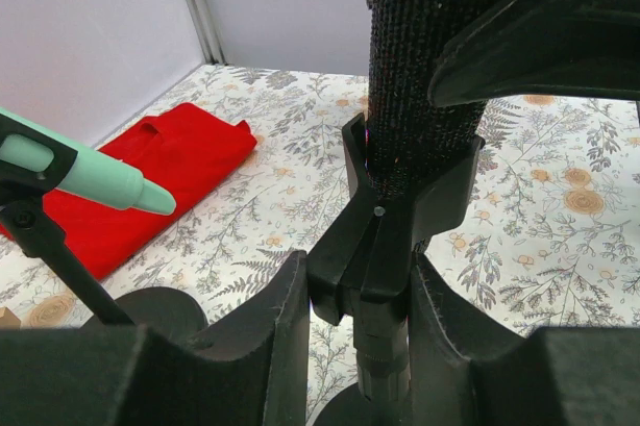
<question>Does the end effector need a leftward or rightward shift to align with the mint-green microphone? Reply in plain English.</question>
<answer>Should be left.</answer>
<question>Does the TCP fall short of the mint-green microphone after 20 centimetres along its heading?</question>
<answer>No</answer>
